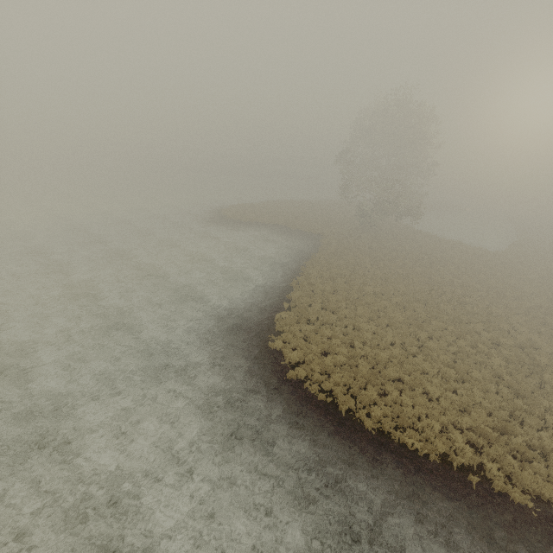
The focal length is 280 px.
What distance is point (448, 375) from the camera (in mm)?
14945

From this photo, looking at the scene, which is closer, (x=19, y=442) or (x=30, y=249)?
(x=19, y=442)

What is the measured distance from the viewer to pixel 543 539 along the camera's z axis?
29.7 feet

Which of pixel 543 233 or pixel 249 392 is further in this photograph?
pixel 543 233

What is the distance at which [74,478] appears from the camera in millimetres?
9508

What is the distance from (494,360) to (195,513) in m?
17.7

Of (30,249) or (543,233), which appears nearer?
(30,249)

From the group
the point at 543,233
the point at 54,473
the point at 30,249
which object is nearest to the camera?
the point at 54,473

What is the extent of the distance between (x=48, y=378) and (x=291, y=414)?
1153 cm

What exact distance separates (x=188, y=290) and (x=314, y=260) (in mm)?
12685

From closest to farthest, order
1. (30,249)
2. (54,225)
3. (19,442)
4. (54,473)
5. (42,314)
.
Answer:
(54,473), (19,442), (42,314), (30,249), (54,225)

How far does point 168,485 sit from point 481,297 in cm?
2617

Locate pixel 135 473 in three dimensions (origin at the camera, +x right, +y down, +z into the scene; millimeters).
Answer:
(-5010, 6971, 9805)

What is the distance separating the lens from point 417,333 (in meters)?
18.4

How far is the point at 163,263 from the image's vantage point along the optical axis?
2523 cm

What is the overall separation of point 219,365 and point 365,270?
722 inches

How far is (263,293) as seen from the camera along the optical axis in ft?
72.0

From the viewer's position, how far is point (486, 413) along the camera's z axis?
525 inches

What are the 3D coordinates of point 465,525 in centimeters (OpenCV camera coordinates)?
(627, 828, 919)
